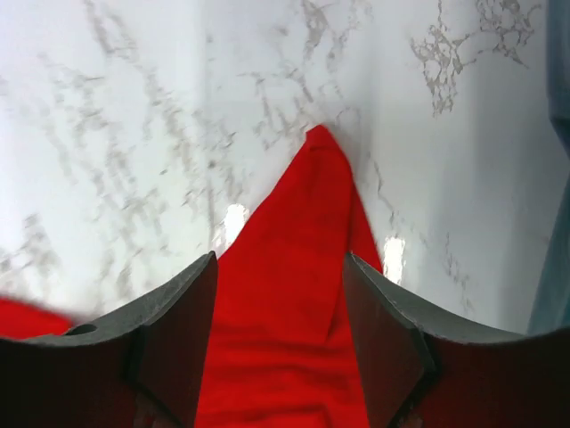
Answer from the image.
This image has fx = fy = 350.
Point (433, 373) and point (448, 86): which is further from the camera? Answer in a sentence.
Between point (433, 373) and point (448, 86), the one lying at greater depth is point (448, 86).
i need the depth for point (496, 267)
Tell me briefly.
The image puts point (496, 267) at a depth of 0.222 metres.
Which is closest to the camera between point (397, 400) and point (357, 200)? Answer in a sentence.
In the comparison between point (397, 400) and point (357, 200), the closer to the camera is point (397, 400).
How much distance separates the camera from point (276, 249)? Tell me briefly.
Along the camera's viewing axis, point (276, 249) is 0.242 metres out.
